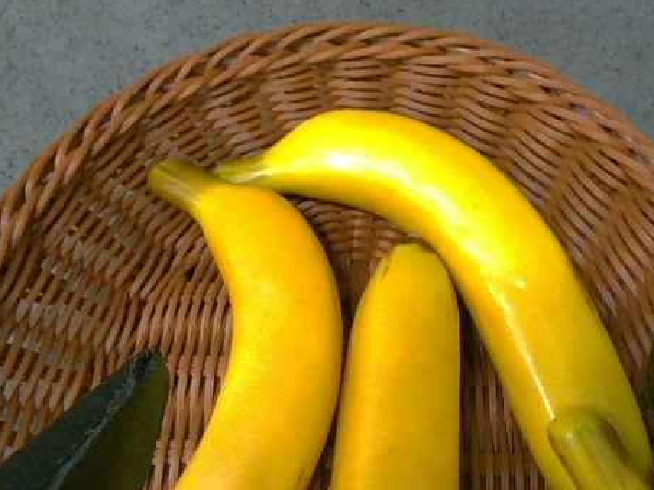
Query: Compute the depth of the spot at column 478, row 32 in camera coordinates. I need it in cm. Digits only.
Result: 30.4
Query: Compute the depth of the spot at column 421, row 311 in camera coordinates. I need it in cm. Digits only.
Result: 19.4
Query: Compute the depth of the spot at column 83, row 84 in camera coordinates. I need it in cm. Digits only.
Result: 29.7
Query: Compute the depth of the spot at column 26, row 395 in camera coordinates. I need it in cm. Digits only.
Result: 19.3
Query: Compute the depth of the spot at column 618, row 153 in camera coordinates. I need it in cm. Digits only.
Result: 19.2
